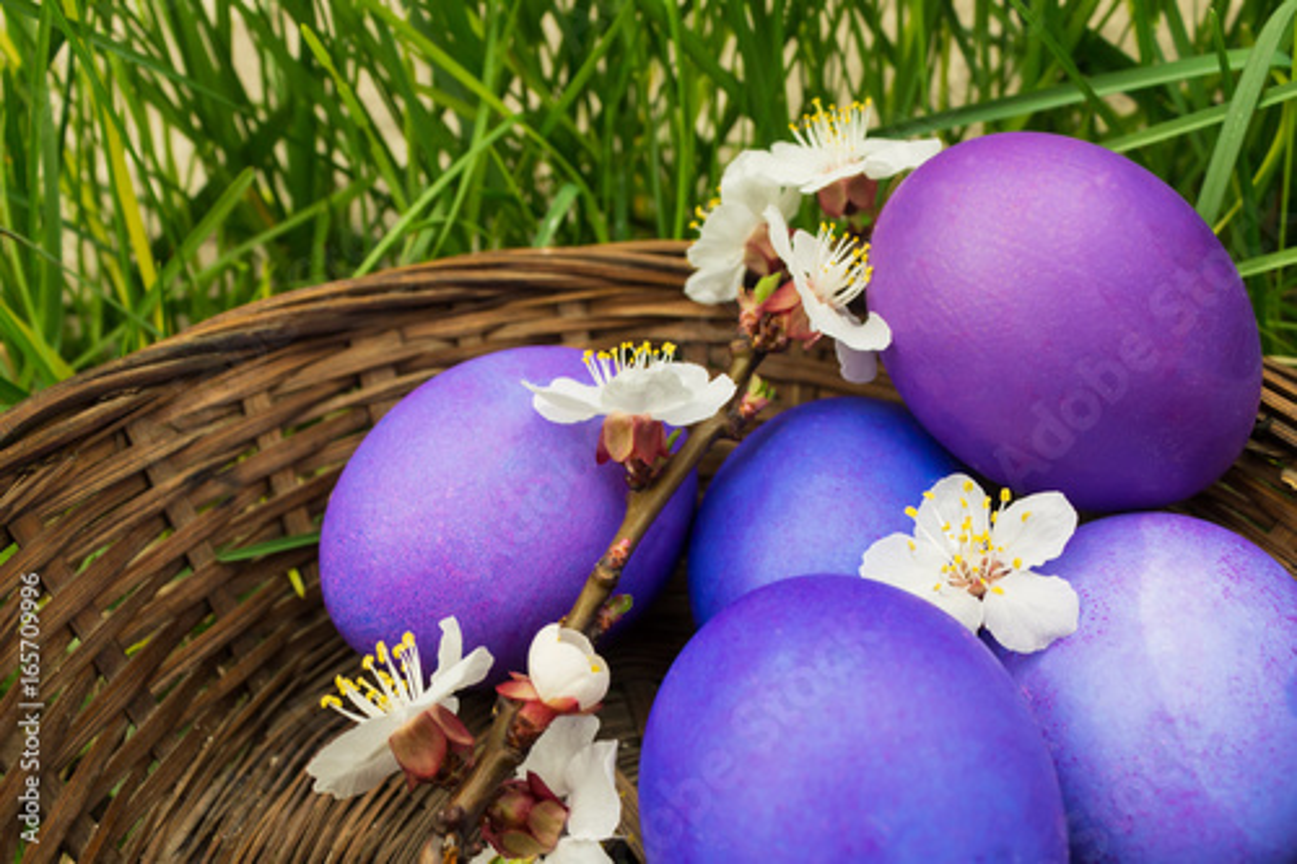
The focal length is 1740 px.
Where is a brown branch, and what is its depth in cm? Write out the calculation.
Pixel: (590, 605)
Endpoints: (444, 860), (756, 351)
Apparent size = √((756 − 444)² + (860 − 351)²) = 597 px
Real size ≈ 7.2 cm
Depth = focal length × real size ÷ apparent size = 1740 × 7.2 ÷ 597 = 21.0 cm
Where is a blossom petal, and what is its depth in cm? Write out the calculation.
Pixel: (595, 792)
Endpoints: (592, 839), (597, 743)
Apparent size = √((597 − 592)² + (839 − 743)²) = 96 px
Real size ≈ 1.2 cm
Depth = focal length × real size ÷ apparent size = 1740 × 1.2 ÷ 96 = 21.8 cm
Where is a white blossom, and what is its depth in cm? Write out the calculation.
Pixel: (984, 561)
Endpoints: (883, 538), (1077, 600)
Apparent size = √((1077 − 883)² + (600 − 538)²) = 204 px
Real size ≈ 2.7 cm
Depth = focal length × real size ÷ apparent size = 1740 × 2.7 ÷ 204 = 23.0 cm
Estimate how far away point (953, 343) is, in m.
0.24
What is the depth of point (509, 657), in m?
0.25
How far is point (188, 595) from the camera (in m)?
0.26
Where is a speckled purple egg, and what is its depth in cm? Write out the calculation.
Pixel: (841, 738)
Endpoints: (649, 722), (1049, 758)
Apparent size = √((1049 − 649)² + (758 − 722)²) = 402 px
Real size ≈ 4.6 cm
Depth = focal length × real size ÷ apparent size = 1740 × 4.6 ÷ 402 = 19.9 cm
